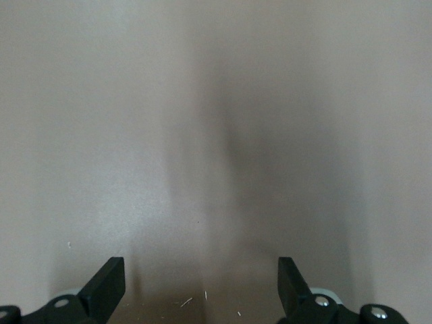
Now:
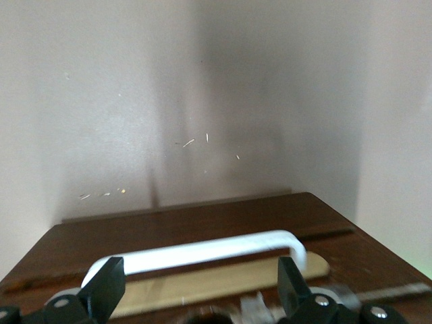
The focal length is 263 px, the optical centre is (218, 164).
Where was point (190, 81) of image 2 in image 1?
[188, 241]
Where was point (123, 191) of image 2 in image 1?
out of view
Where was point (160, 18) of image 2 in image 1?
[160, 186]
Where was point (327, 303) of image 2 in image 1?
on the gripper
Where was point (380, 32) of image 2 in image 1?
[375, 180]
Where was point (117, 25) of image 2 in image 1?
[120, 196]
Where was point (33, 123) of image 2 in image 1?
[32, 292]
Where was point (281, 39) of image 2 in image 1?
[276, 195]
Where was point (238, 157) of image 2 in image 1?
[239, 314]
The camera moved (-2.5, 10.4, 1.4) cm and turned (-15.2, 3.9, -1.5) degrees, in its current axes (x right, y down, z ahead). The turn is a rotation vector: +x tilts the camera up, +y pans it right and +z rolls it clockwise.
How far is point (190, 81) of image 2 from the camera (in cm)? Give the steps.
In image 1: (188, 241)
Lens distortion: small
Corrected for the turn = (188, 241) rotated by (15.2, -3.9, 1.5) degrees = (170, 169)
Disparity in y = 169 − 81 = 88 px
Pixels from centre = 169 − 164 = 5 px
Depth = (focal length × move down − pixels from centre × move ahead) ÷ disparity = (263 × 10.4 − 5 × 1.4) ÷ 88 = (2735.2 − 7) ÷ 88 = 2728.2 ÷ 88 = 31.0 cm
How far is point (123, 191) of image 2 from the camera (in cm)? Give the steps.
In image 1: out of view, so can't triangulate
Estimated depth ≈ 32.6 cm
